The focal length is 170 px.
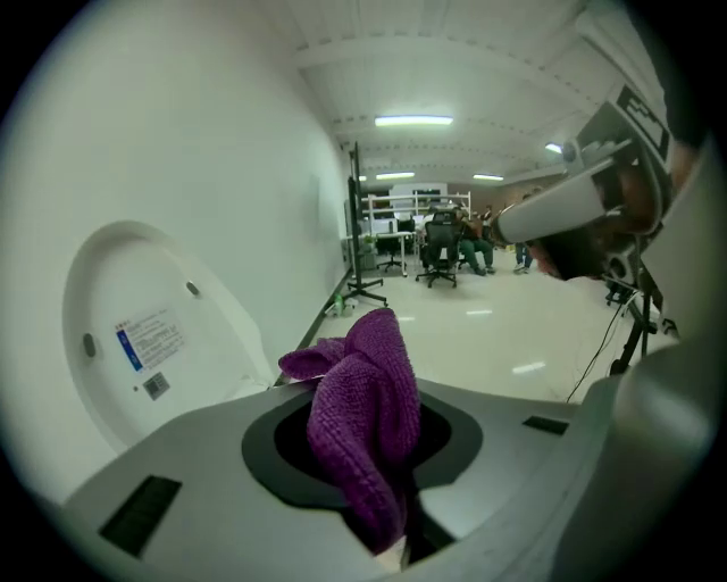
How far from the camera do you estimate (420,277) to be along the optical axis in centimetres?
278.7

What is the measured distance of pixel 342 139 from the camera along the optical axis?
290.5 centimetres

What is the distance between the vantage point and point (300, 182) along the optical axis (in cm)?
130.0

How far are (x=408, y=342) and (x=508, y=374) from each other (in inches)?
30.63

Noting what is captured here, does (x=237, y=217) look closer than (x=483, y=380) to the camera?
Yes

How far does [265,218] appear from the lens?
0.856 m

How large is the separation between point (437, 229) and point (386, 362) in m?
2.301

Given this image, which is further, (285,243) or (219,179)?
(285,243)

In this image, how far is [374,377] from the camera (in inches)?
2.78

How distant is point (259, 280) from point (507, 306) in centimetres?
240.8

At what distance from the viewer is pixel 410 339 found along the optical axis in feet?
4.542

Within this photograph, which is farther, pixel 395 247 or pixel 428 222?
pixel 395 247

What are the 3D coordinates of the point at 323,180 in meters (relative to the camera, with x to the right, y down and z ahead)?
(-0.512, -1.363, 1.905)

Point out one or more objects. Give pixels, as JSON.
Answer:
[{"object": "lid", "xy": [149, 342]}, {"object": "cloth", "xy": [364, 421]}]

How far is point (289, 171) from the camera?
1.089 metres

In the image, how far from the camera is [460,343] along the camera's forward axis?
125.3 cm

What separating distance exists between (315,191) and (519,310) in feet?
8.638

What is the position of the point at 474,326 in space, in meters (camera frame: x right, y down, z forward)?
(1.031, 0.354, 1.430)
